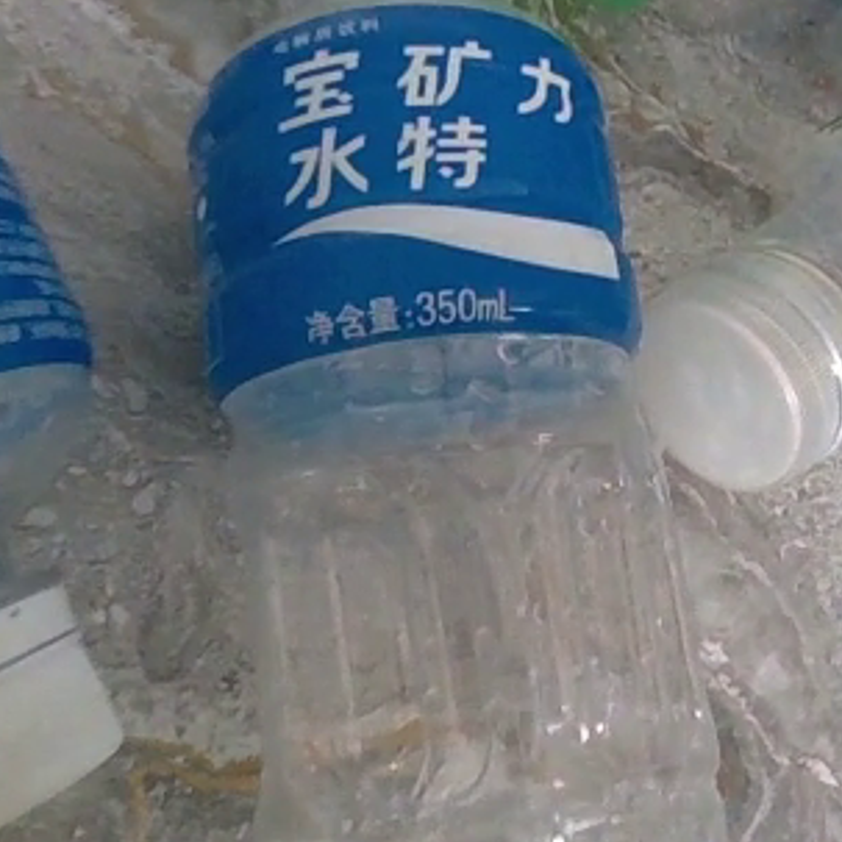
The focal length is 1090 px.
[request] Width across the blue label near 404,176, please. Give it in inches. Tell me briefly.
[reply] Just about 2.2 inches.
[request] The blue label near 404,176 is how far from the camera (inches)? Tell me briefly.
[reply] 5.3 inches.
